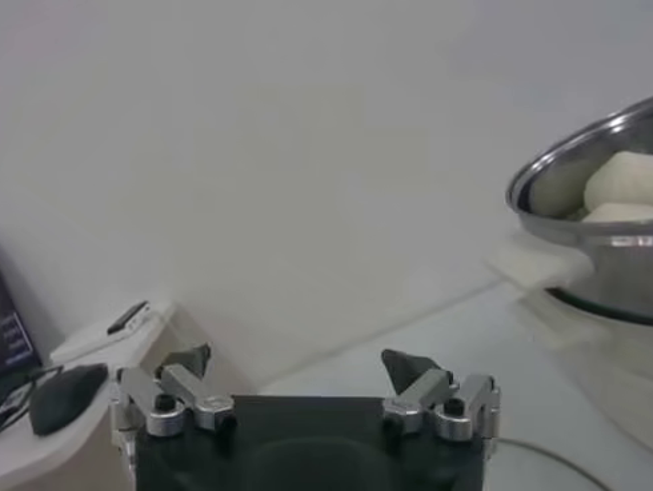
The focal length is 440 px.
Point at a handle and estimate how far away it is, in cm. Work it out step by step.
Location: (540, 264)
Opposite edges: (496, 251), (578, 278)
Apparent size = √((578 - 496)² + (278 - 251)²) = 86 px
Real size ≈ 6.5 cm
Depth = focal length × real size / apparent size = 440 × 6.5 / 86 = 33.3 cm
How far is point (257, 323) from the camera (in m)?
0.728
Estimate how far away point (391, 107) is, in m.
0.616
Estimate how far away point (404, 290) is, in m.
0.688
